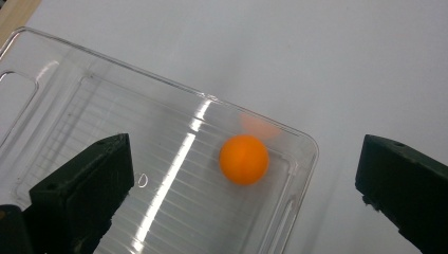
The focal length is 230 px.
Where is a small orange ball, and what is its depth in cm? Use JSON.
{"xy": [243, 155], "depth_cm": 17.3}
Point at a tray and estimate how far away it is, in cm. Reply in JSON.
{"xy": [78, 97], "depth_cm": 26.0}
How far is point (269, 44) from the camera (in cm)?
24.1
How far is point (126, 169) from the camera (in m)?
0.08
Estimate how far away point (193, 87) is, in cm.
24.2
